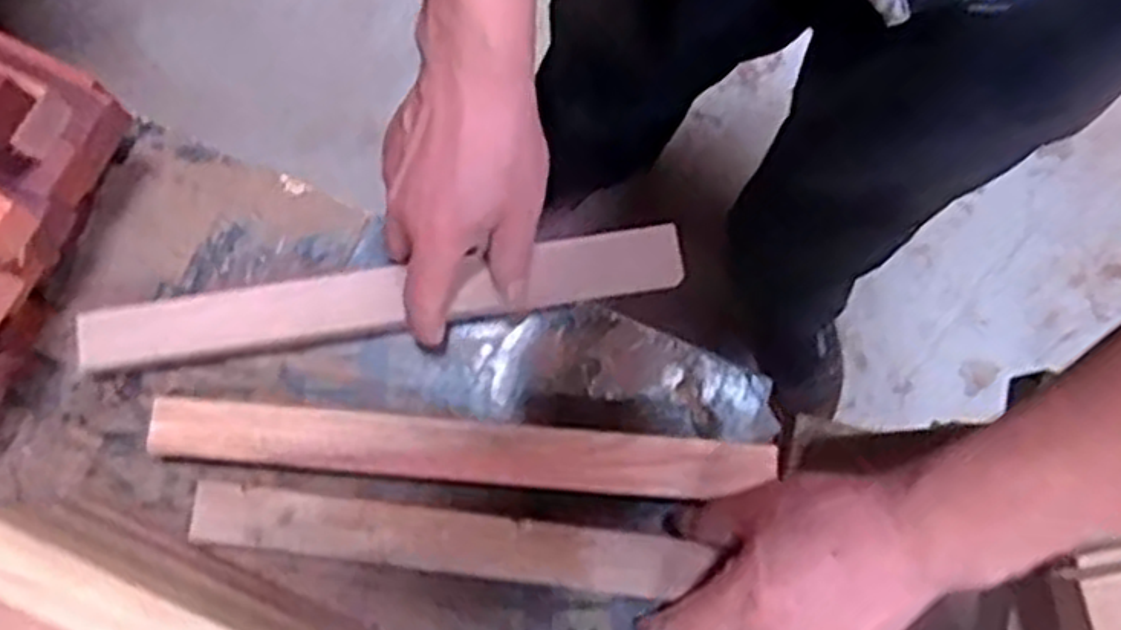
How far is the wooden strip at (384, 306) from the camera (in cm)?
54.1
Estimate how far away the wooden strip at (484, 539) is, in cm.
51.0
